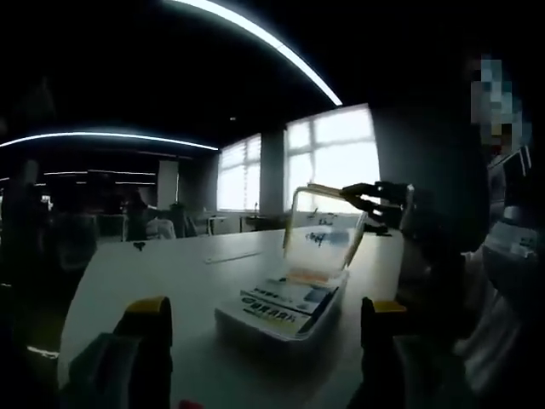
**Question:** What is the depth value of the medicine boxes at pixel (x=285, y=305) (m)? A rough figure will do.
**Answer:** 0.23 m

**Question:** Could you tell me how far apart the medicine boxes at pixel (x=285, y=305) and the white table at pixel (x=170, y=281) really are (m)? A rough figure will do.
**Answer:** 0.35 m

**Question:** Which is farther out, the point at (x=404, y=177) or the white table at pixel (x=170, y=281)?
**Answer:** the point at (x=404, y=177)

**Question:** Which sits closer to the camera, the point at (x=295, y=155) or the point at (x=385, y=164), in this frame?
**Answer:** the point at (x=385, y=164)

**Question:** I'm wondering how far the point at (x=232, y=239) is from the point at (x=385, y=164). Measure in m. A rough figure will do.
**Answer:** 2.23 m

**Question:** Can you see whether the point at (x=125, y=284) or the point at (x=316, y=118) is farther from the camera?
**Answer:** the point at (x=316, y=118)

